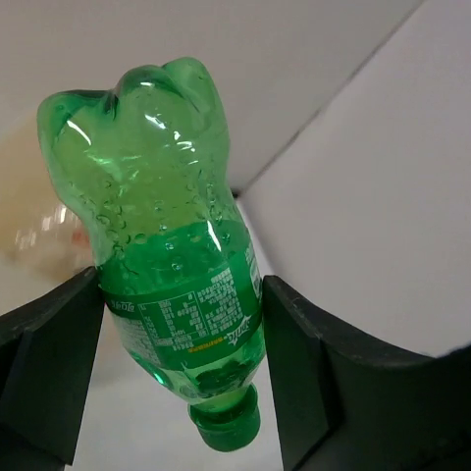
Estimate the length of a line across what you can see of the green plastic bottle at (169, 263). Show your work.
Actual span ≈ 5.5 cm
Edge pixels: (100, 286), (250, 237)
Span in pixels = √((250 - 100)² + (286 - 237)²) = 158 px
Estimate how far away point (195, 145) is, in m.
0.125
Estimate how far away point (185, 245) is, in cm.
12.1
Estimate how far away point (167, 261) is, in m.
0.121
